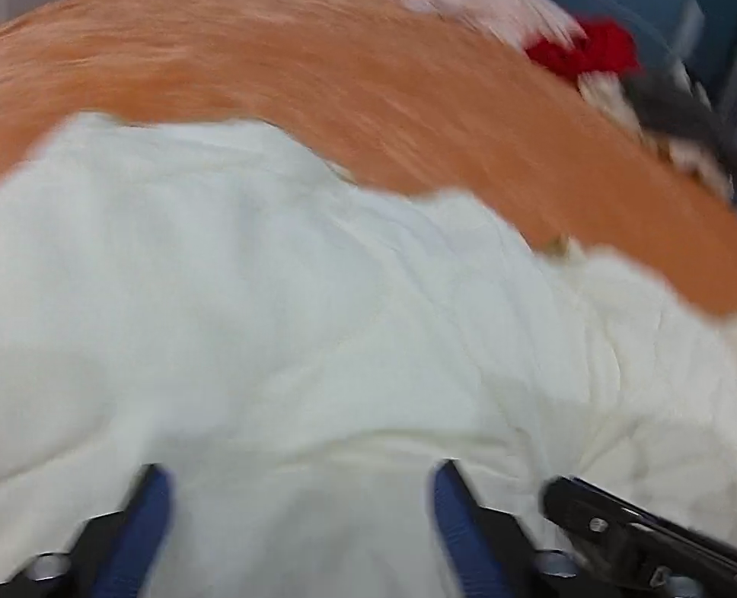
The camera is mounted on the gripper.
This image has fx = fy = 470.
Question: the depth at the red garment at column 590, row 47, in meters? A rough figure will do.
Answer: 1.20 m

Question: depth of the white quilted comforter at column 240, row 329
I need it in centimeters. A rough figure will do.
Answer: 15 cm

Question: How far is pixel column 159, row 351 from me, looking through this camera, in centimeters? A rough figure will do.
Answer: 13 cm

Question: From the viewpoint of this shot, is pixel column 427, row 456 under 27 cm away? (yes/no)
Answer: yes

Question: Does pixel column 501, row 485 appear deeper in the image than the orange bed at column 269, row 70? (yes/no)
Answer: no

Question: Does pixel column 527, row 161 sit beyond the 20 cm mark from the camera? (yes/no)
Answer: yes

